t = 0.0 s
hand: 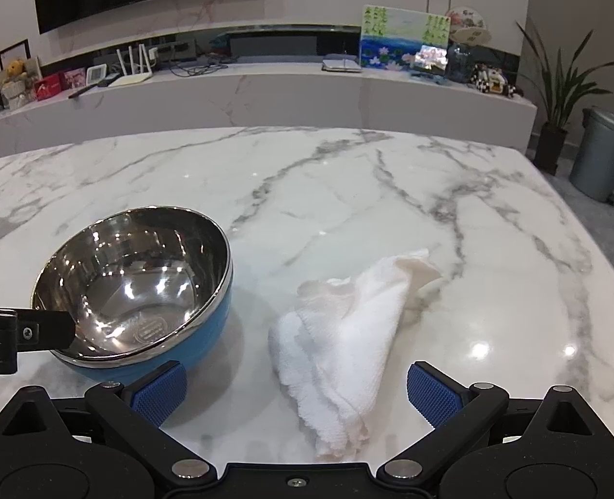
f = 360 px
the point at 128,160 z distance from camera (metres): 0.48
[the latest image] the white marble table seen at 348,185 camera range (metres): 0.41
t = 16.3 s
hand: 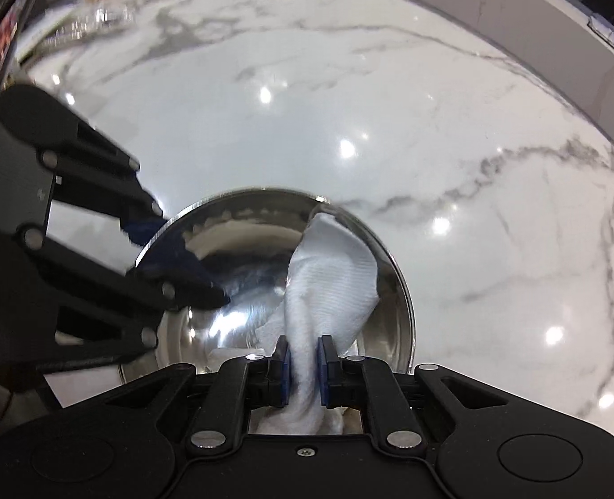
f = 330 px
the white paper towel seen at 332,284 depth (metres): 0.15
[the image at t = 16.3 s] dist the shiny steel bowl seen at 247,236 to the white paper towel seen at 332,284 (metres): 0.05
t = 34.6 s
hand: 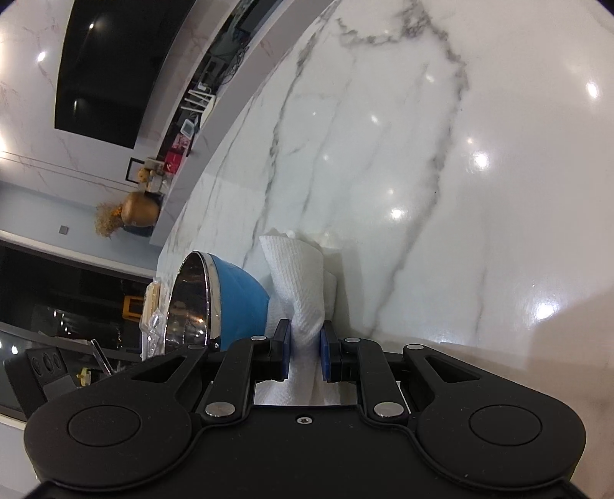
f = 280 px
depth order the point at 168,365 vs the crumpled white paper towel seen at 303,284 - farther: crumpled white paper towel seen at 303,284
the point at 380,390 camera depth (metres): 0.06
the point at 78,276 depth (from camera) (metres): 2.42
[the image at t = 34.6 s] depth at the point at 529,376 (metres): 0.08
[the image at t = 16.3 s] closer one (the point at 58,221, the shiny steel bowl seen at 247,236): shiny steel bowl seen at 247,236
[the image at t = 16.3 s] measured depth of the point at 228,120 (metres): 0.26
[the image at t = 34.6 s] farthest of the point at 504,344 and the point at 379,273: point at 379,273
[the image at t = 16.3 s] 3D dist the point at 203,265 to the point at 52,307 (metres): 0.09
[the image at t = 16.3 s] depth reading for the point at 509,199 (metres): 0.24
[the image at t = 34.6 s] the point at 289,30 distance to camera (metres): 0.99
